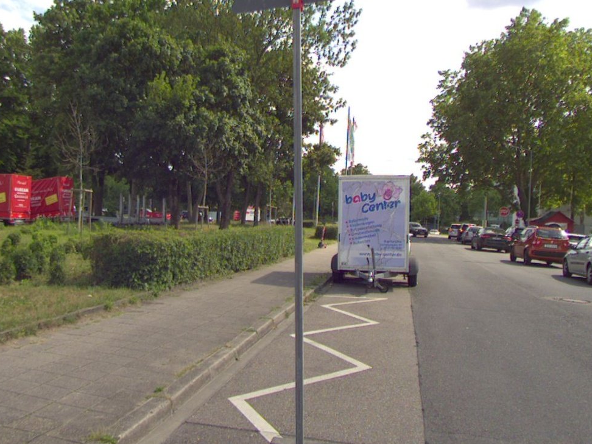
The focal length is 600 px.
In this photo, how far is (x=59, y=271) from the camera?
35.0ft

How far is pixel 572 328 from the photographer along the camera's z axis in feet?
31.5

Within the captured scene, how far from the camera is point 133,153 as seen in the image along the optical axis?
1274 inches

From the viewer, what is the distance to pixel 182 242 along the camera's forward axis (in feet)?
34.8

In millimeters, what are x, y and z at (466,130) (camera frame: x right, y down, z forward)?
(15908, -8415, 60336)

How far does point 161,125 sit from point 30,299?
22394 millimetres

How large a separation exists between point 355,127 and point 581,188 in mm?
22420

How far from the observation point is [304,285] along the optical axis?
42.8ft

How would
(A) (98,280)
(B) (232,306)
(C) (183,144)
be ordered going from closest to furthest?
1. (B) (232,306)
2. (A) (98,280)
3. (C) (183,144)

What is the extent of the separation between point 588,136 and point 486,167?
343 inches

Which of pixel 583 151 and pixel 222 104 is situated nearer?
pixel 222 104

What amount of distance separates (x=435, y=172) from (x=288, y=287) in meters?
58.5

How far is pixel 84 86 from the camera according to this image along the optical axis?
31.1 meters

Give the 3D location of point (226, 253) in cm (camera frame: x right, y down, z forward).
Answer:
(-160, 69, 1372)

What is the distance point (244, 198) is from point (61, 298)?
55527 mm

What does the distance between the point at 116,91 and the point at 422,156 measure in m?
45.6

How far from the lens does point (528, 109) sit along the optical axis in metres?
56.9

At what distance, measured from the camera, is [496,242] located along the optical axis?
37.9 m

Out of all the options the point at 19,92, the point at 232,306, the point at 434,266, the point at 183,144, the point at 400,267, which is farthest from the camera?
the point at 19,92

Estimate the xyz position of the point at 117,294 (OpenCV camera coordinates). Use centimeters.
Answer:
(-268, 105, 882)

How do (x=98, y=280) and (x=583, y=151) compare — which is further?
(x=583, y=151)

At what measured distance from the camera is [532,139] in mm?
65127

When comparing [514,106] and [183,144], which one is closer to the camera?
[183,144]
